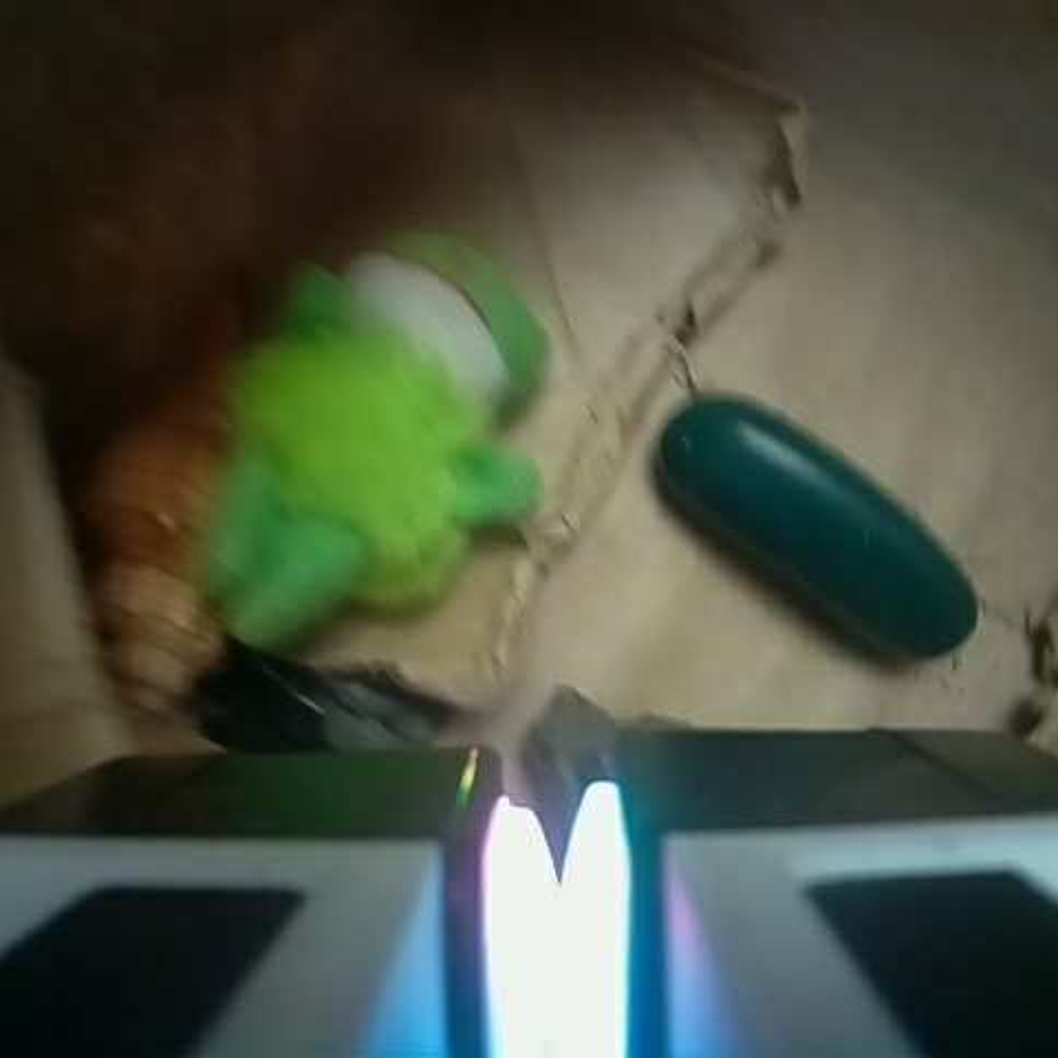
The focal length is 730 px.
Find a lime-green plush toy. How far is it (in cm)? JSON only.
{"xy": [369, 463], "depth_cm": 10.9}
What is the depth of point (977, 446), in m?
0.156
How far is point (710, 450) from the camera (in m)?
0.136
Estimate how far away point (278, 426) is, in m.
0.106
